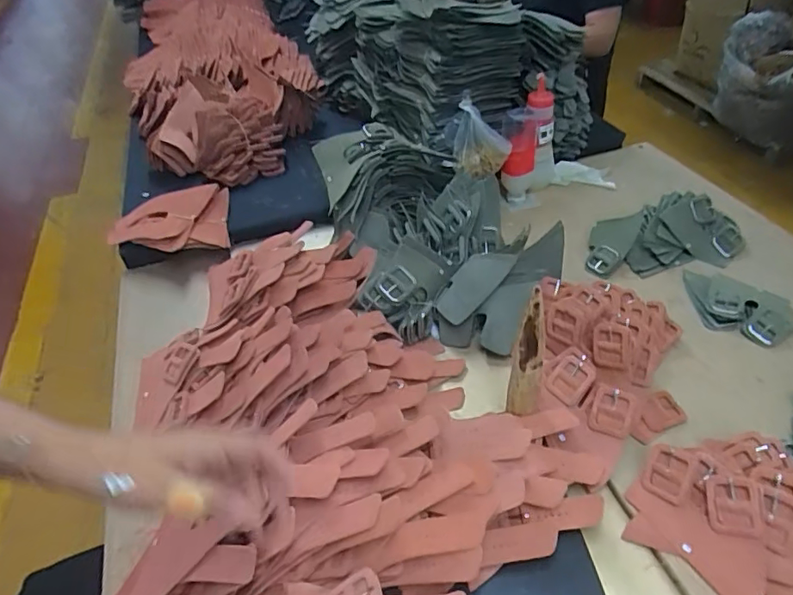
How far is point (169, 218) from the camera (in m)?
0.894
